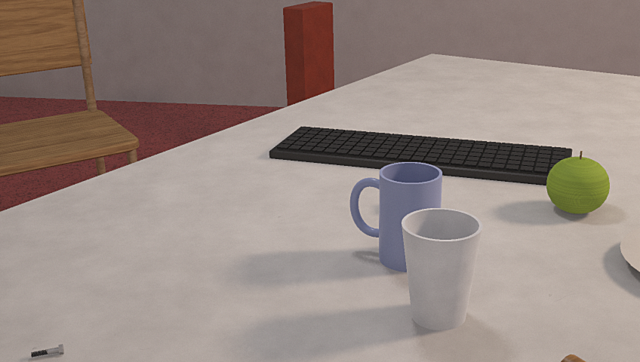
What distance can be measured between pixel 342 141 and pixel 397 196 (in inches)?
15.76

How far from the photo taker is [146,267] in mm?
799

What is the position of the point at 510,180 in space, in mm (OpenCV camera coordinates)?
(260, -1, 1001)

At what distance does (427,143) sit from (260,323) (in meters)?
0.516

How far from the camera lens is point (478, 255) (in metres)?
0.804

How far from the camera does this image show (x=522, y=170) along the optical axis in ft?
3.280

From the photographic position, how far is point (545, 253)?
0.803 m

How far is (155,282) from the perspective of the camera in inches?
30.20

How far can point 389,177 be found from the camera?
79.2 centimetres

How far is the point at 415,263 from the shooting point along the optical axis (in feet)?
2.128

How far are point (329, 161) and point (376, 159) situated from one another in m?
0.072

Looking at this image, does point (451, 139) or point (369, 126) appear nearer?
point (451, 139)

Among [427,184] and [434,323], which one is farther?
[427,184]

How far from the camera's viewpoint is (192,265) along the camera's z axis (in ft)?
2.624

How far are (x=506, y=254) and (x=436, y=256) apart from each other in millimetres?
202

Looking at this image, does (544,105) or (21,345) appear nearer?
(21,345)

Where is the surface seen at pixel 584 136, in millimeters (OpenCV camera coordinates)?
(425, -71, 1178)
